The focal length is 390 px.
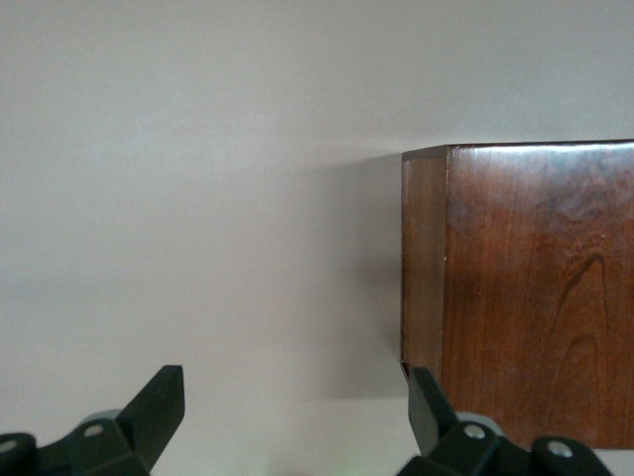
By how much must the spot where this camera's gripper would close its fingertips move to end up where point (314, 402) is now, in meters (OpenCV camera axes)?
(0.001, 0.213, 0.495)

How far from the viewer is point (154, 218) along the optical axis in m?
0.601

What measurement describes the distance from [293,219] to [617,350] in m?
0.436

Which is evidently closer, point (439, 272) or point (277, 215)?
point (439, 272)

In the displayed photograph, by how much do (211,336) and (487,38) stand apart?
62.5cm

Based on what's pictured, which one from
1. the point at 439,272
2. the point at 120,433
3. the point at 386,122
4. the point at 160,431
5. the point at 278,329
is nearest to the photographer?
the point at 120,433

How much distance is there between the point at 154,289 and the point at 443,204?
0.472m

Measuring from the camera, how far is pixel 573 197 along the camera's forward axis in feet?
1.250

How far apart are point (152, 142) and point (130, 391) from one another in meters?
0.421

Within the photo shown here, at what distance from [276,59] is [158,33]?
174 mm

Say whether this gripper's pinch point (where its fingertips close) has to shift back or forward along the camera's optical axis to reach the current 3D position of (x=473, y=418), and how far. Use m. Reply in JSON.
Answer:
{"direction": "back", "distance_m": 0.036}

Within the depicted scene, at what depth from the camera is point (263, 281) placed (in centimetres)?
61.9

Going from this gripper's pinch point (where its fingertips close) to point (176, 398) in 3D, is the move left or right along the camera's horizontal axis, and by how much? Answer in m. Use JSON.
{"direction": "left", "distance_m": 0.044}

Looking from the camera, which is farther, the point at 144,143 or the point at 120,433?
the point at 144,143

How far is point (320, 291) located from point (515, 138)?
380 millimetres

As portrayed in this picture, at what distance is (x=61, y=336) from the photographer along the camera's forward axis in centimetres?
63.7

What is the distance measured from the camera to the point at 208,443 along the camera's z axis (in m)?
0.675

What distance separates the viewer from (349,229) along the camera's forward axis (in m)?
0.603

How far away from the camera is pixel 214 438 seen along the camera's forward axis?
673 mm

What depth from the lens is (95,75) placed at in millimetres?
562

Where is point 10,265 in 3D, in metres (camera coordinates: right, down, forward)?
(-0.500, 0.037, 0.614)

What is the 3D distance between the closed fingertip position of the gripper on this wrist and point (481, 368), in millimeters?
321

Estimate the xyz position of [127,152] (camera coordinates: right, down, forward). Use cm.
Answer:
(-29.4, -13.7, 58.2)

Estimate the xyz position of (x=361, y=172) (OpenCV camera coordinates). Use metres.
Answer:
(0.062, -0.107, 0.586)

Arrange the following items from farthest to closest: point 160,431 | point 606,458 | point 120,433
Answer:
point 606,458
point 160,431
point 120,433

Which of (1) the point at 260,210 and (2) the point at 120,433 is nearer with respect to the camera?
(2) the point at 120,433

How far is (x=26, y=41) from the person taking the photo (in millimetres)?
553
